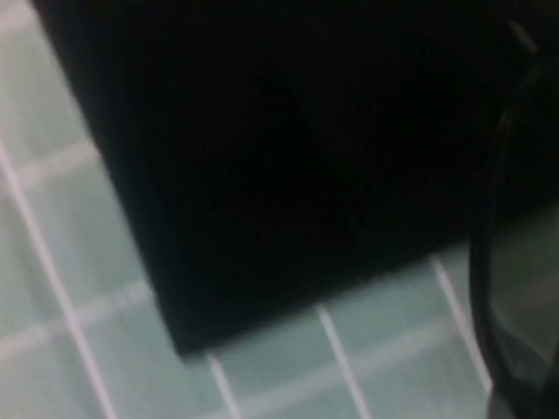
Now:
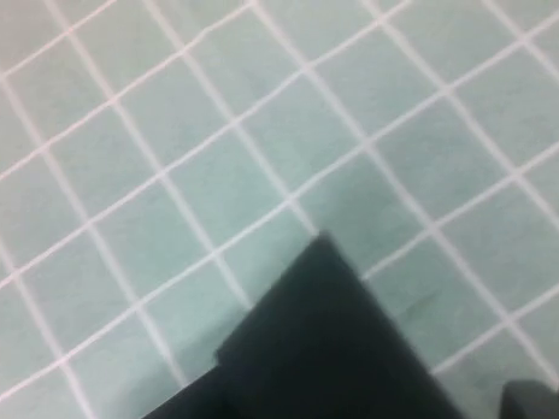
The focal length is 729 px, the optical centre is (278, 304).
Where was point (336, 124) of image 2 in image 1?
out of view
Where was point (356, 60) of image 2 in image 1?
out of view
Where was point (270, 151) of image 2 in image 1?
out of view
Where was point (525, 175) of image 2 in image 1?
out of view
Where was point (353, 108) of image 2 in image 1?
out of view
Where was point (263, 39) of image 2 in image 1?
out of view
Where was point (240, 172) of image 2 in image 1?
out of view
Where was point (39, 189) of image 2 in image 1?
out of view
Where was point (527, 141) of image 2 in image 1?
out of view
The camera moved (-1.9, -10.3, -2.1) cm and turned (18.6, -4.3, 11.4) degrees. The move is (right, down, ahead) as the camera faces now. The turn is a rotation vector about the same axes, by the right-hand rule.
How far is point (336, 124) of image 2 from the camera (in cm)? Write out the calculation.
Same point in image 1: out of view, so can't triangulate
Depth ≈ 36.6 cm
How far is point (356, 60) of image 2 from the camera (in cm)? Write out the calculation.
Same point in image 1: out of view, so can't triangulate
Depth ≈ 37.5 cm
